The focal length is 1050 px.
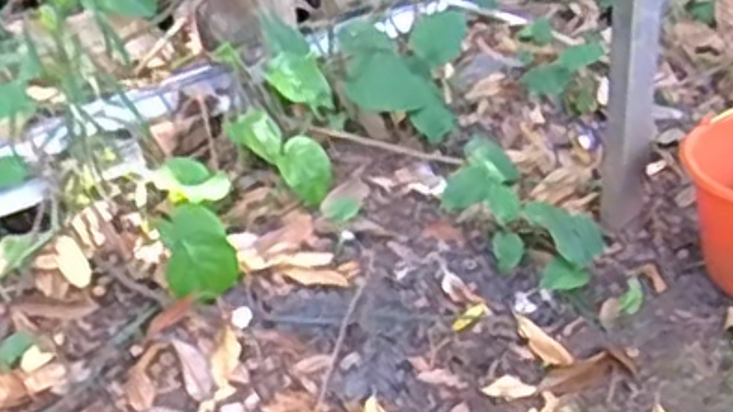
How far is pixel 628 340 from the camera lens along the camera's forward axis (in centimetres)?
130.1

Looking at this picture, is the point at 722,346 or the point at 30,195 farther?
the point at 30,195

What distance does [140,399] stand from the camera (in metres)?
1.263

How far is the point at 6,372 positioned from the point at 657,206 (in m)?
0.879

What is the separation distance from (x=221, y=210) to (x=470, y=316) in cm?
39.3

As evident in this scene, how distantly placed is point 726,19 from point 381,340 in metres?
0.977

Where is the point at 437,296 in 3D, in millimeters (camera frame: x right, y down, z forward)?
(92, 117, 1359)

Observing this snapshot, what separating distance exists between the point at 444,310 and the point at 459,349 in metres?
0.062

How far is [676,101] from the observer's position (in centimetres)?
172.6

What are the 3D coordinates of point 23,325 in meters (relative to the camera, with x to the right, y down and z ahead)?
(-0.403, 0.146, 1.333)

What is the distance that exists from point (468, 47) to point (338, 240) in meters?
0.527

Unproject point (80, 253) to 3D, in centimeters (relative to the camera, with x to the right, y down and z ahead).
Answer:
(-35.4, 6.3, 140.6)

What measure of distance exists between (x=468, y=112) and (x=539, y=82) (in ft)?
0.444

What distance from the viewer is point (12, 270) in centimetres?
138.1

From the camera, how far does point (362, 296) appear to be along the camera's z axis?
1328 millimetres

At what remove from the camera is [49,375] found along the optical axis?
1.281 metres

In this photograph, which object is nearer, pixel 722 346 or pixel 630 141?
pixel 722 346

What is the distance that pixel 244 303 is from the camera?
4.431ft

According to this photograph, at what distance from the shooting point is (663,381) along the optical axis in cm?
121.7

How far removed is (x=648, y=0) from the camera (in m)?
1.295
